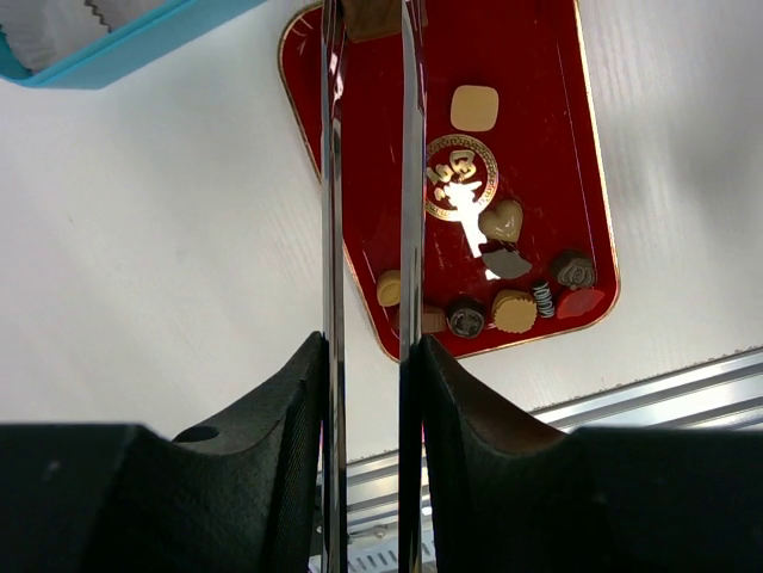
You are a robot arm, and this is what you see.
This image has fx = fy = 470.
Find: distance between gripper tips and the red tray at x=518, y=47. Reply in plain English.
Answer: About 0.219 meters straight-line.
Measured only along the gripper's pointing direction, how far away from the fingertips is the chocolate at x=465, y=313? Reply in plain English.
Answer: 0.114 meters.
The chocolate at x=465, y=313, left or right of the fingertips, and how much? Reply in plain English.
Answer: It comes to 0.062 meters to the right.
